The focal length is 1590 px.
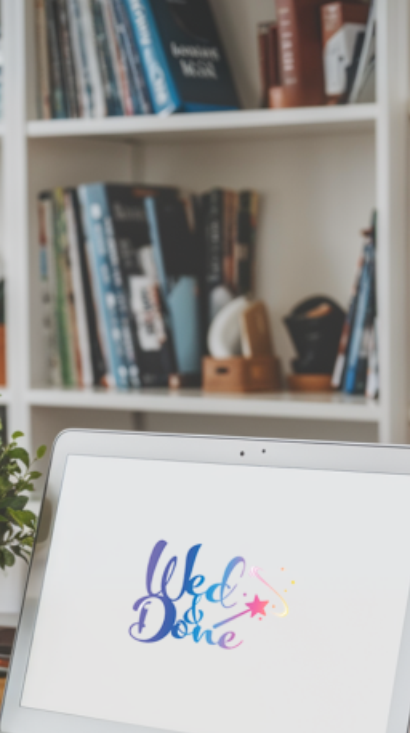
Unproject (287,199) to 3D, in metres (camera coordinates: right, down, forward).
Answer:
(0.12, -0.25, 2.40)

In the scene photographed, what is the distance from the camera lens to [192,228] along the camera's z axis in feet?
7.84

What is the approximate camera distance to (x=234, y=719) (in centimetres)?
118

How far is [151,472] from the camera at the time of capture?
1.30m

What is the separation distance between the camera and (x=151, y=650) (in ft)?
4.08

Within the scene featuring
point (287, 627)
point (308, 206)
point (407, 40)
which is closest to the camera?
point (287, 627)

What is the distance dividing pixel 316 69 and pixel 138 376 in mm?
500

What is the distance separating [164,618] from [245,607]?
0.24 ft

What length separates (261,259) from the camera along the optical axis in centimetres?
242

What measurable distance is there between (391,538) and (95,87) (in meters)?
1.27

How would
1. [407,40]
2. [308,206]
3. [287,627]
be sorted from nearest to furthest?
[287,627] < [407,40] < [308,206]

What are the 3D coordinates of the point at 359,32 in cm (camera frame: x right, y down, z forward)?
(21, -44, 214)

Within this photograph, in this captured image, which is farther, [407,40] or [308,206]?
[308,206]

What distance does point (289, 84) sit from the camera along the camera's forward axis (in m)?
2.18

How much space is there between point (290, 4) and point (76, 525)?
106cm

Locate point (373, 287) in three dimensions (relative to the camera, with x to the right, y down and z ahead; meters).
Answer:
(0.23, -0.11, 2.15)

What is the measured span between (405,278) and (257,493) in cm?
82

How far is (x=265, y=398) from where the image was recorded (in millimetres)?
2155

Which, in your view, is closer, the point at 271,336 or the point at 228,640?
the point at 228,640

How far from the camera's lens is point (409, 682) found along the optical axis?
1.12m

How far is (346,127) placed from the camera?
7.25 feet

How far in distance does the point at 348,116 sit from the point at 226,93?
32 centimetres

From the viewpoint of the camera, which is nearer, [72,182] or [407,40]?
[407,40]
